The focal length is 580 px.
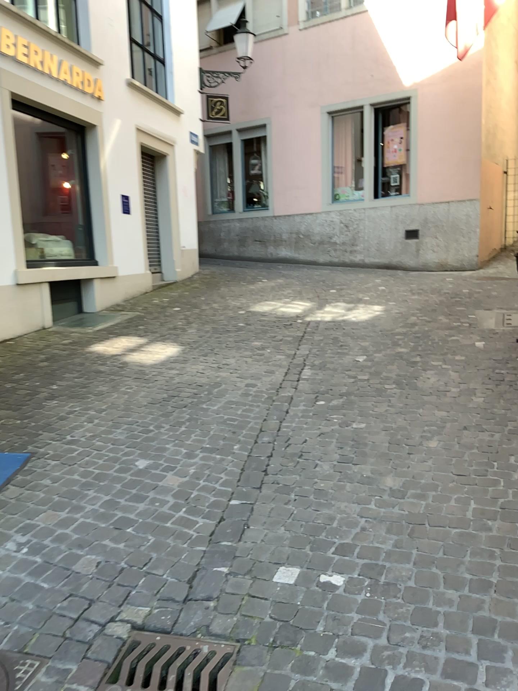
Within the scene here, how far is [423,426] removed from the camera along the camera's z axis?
11.5ft

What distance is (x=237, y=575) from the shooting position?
7.43ft

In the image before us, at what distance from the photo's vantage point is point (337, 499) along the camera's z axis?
2.76 metres

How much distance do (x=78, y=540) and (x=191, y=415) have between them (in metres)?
1.52

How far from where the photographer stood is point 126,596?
7.13 ft

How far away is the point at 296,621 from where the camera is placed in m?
1.98

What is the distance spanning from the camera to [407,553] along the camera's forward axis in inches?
89.6

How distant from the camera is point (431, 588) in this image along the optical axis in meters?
2.06

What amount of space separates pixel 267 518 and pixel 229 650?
81 centimetres

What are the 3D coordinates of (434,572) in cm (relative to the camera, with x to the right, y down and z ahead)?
(65, 85, 214)

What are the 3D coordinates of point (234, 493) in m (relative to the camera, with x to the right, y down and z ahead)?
(-0.13, 0.76, 2.91)

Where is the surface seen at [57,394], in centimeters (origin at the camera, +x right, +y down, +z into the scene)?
(-154, 38, 436)

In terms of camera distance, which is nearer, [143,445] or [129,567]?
[129,567]

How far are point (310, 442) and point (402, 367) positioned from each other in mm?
1621

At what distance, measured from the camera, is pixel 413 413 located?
375 cm

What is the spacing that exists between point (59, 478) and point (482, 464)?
87.3 inches

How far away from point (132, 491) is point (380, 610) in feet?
4.71

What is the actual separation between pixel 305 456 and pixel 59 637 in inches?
64.7

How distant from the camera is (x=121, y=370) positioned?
4988 millimetres
